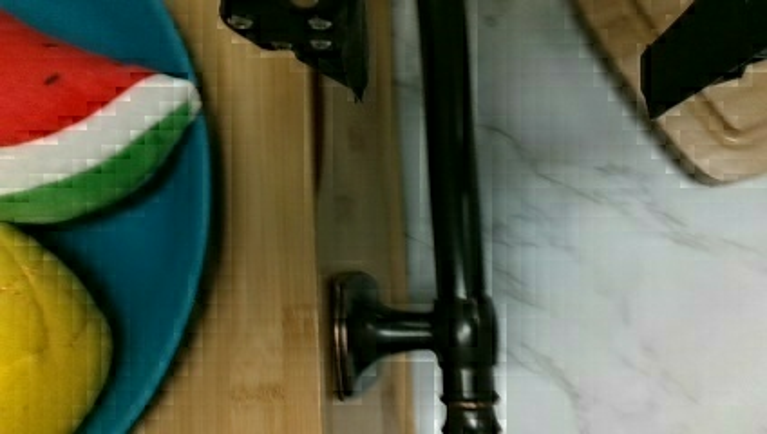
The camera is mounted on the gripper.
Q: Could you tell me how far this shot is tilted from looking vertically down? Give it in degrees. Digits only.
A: 17
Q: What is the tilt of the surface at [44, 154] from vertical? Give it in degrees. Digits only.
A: 52
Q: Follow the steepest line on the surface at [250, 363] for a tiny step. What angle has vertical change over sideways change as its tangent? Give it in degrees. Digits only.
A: 1
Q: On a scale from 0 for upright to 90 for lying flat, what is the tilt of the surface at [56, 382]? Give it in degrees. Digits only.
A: 3
